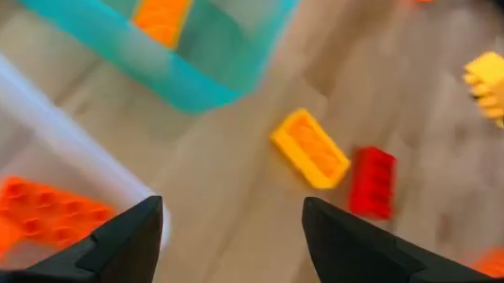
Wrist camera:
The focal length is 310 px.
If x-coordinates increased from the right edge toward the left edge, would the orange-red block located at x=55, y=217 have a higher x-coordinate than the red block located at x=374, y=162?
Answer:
Yes.
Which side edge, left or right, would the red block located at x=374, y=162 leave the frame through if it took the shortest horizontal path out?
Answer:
Right.
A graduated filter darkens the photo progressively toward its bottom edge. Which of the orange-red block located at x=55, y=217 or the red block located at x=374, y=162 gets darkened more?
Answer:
The orange-red block.
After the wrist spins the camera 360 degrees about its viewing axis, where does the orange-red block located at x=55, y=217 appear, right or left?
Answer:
Left.
